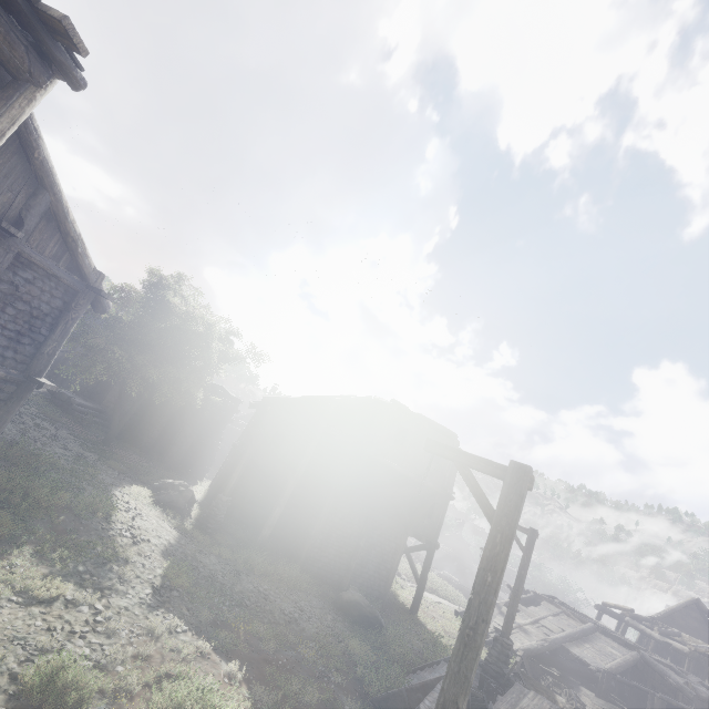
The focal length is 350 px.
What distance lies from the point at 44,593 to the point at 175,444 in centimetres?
1899

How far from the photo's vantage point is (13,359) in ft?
30.3

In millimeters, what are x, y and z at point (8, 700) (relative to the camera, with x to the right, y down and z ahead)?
(-5344, 5344, 5473)

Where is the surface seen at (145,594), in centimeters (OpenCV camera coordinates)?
(-575, 661, 977)

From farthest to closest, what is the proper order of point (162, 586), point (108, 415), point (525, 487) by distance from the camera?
point (108, 415) → point (162, 586) → point (525, 487)

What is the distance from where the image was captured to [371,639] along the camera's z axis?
13375 mm

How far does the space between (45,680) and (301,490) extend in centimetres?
1768

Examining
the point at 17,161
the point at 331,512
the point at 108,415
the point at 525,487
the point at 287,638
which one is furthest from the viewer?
the point at 108,415

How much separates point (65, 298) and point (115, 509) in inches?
290

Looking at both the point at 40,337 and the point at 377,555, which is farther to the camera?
the point at 377,555

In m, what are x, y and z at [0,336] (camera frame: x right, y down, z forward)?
(-8.74, -0.45, 8.75)

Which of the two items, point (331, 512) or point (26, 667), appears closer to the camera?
point (26, 667)

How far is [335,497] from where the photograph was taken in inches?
741

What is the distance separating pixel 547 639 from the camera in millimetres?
19953

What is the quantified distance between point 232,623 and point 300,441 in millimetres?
11264

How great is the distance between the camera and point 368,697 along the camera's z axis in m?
10.1

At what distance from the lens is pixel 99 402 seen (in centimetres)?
2948

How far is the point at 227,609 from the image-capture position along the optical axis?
11062 mm

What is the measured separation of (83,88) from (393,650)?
60.5 feet

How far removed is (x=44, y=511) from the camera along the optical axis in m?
10.5

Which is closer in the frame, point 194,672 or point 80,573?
point 194,672

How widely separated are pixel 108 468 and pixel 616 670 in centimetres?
2746

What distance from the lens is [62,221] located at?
9047 millimetres
